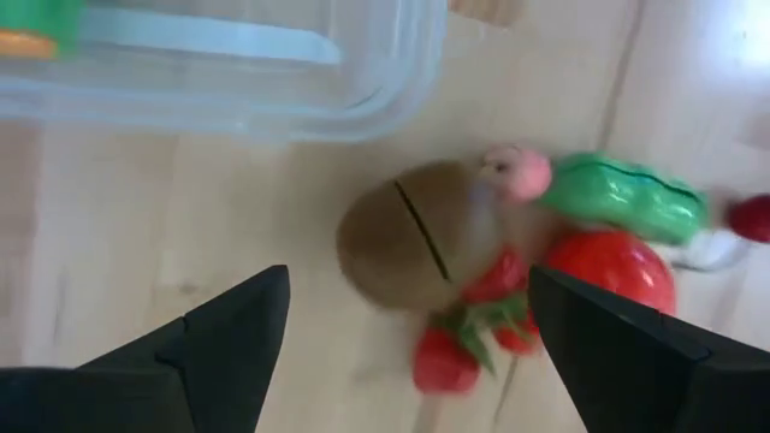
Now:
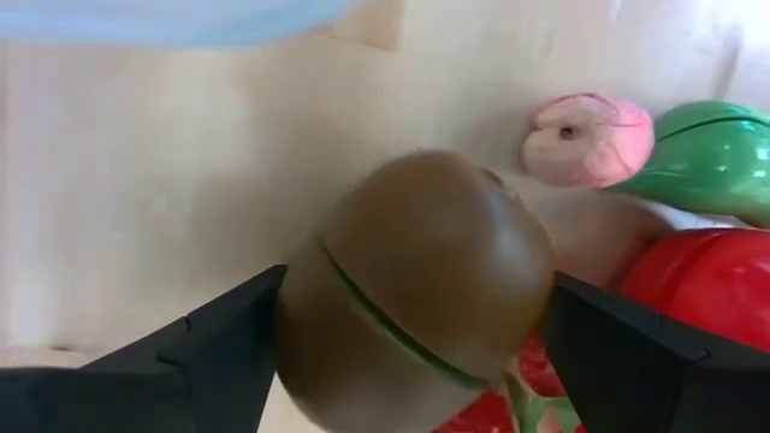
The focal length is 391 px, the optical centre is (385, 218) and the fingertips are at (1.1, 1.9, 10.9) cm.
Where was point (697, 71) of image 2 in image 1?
[587, 134]
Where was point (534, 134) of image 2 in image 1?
[483, 167]
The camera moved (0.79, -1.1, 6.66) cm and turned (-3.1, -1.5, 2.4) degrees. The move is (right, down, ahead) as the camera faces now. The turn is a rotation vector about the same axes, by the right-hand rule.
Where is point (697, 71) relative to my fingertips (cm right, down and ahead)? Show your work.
Match in image 1: (587, 134)
Lens distortion: small
Without the rotation = (587, 134) rotated by (3.1, 1.5, -2.4) degrees = (599, 101)
Shift in x = 599 - 697 = -98 px
Pixels from centre = 599 - 385 = 214 px
Depth = (focal length * move right - pixels from centre * move ahead) / shift = (391 * 0.79 - 214 * 6.66) / (-98) = (308.89 - 1425.24) / (-98) = -1116.35 / (-98) = 11.4 cm
Right of the camera = (x - centre x) * depth / focal length = (697 - 385) * 11.4 / 391 = 9.1 cm
Down from the camera = (y - centre y) * depth / focal length = (71 - 218) * 11.4 / 391 = -4.3 cm
Offset = (right, down, depth) - fingertips = (9.1, -4.3, 11.4) - (1.1, 1.9, 10.9) = (8.0, -6.2, 0.5) cm
Is that point where the fingertips would close? no
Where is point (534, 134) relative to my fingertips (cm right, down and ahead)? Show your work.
Match in image 1: (483, 167)
Lens distortion: small
Without the rotation = (483, 167) rotated by (3.1, 1.5, -2.4) degrees = (492, 141)
Shift in x = 492 - 534 = -42 px
Pixels from centre = 492 - 385 = 107 px
Depth = (focal length * move right - pixels from centre * move ahead) / shift = (391 * 0.79 - 107 * 6.66) / (-42) = (308.89 - 712.62) / (-42) = -403.73 / (-42) = 9.6 cm
Right of the camera = (x - centre x) * depth / focal length = (534 - 385) * 9.6 / 391 = 3.7 cm
Down from the camera = (y - centre y) * depth / focal length = (134 - 218) * 9.6 / 391 = -2.1 cm
Offset = (right, down, depth) - fingertips = (3.7, -2.1, 9.6) - (1.1, 1.9, 10.9) = (2.6, -4.0, -1.3) cm
Is that point where the fingertips would close? no
